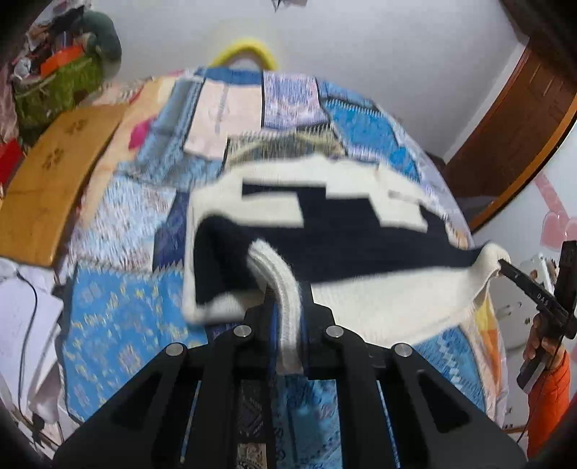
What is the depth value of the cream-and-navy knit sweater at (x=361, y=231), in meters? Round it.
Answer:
About 0.23 meters.
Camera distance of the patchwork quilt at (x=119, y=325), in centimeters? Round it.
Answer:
I'd say 18 centimeters.
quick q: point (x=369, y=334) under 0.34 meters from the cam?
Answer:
yes
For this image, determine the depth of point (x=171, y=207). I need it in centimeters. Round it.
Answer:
Around 28 centimeters.
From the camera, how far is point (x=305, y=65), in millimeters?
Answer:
It's 1129 millimeters away.
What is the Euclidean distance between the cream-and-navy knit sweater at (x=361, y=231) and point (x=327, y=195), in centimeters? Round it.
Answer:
My estimate is 7 centimeters.
